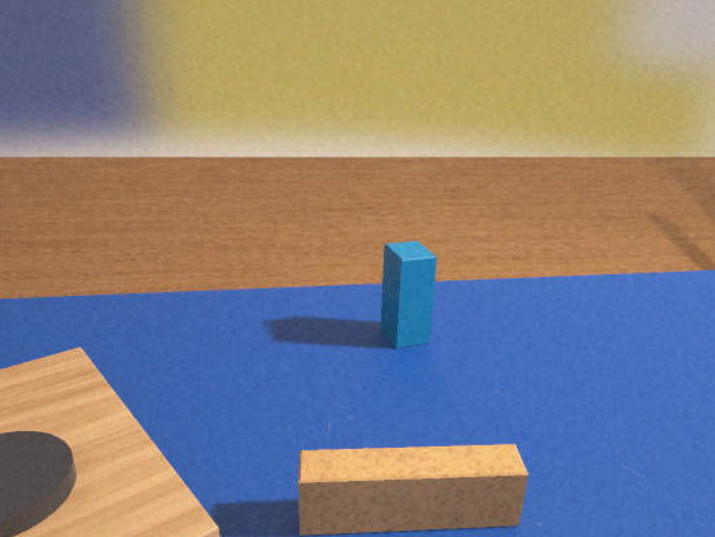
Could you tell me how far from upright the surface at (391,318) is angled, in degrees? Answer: About 0 degrees.
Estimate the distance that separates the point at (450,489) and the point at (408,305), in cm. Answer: About 14 cm.
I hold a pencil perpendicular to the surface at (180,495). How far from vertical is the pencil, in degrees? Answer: About 0 degrees.
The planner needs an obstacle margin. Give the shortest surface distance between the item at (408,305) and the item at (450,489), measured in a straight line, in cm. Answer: About 12 cm.
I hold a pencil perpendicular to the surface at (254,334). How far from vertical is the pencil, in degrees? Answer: About 0 degrees.
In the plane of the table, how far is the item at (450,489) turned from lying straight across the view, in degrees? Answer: About 3 degrees.
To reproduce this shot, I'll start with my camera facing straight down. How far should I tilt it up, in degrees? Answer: About 67 degrees.
